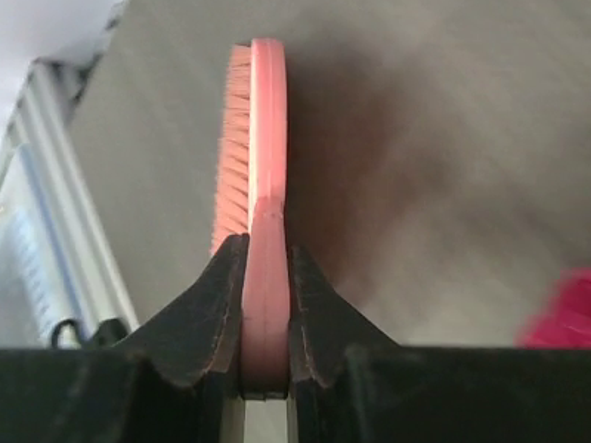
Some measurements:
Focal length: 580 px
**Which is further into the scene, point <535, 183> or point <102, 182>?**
Looks like point <102, 182>.

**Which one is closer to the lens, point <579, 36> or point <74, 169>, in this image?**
Point <579, 36> is nearer.

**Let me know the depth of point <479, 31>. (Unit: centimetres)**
I'd estimate 17.5 cm.

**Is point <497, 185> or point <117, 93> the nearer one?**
Going with point <497, 185>.

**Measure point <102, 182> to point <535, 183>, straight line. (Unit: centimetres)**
Roughly 27.1 cm.

